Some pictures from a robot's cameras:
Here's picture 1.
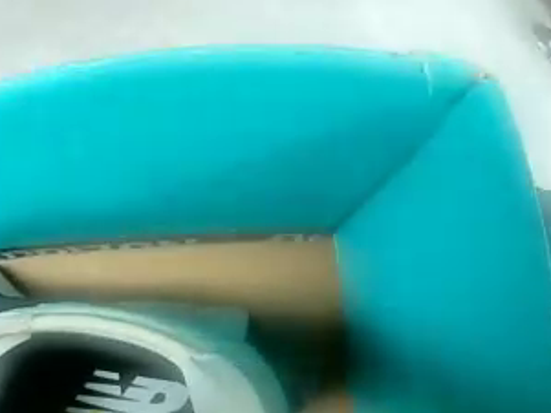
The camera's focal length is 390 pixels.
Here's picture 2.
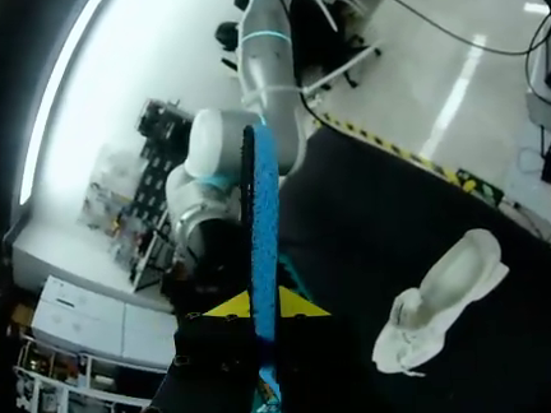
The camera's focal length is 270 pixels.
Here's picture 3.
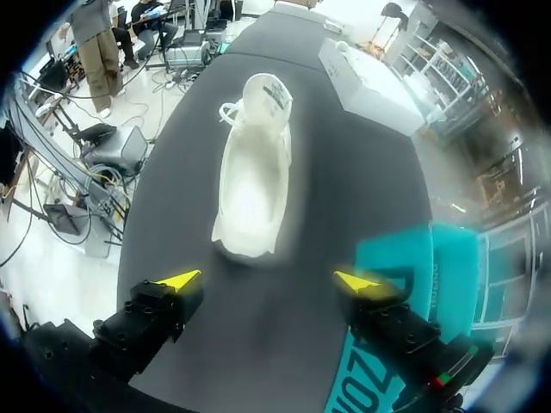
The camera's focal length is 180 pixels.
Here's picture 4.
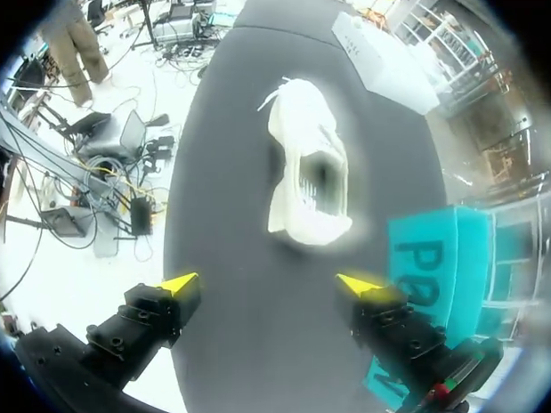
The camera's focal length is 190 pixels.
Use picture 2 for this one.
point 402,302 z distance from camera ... 316 mm
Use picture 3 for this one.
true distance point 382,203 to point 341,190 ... 111 mm
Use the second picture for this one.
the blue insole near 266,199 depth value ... 77 mm
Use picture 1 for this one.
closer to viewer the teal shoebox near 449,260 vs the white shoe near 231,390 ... The white shoe
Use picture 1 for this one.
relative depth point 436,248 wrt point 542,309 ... 46 mm
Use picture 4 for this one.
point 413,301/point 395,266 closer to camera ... Point 413,301
